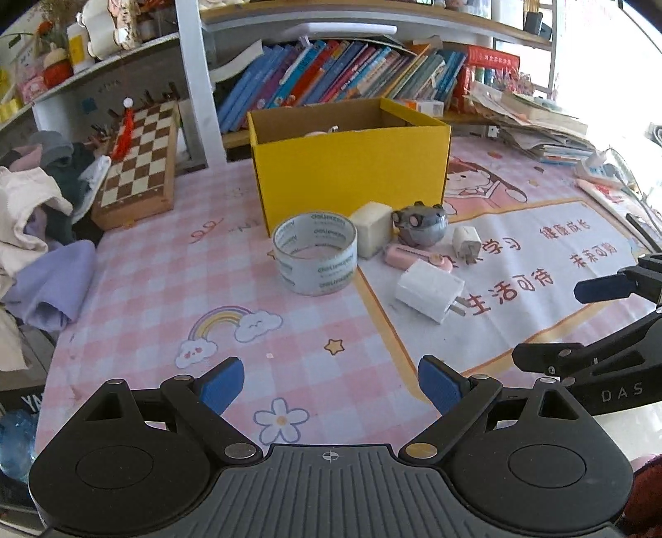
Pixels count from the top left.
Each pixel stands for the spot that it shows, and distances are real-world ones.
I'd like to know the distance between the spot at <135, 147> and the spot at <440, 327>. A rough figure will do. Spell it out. twenty-two inches
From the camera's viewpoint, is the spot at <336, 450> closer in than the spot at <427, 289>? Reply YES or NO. YES
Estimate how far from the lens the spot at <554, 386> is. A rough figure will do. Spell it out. three inches
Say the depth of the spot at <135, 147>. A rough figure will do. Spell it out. seventeen inches
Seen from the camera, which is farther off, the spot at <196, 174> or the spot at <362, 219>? the spot at <196, 174>
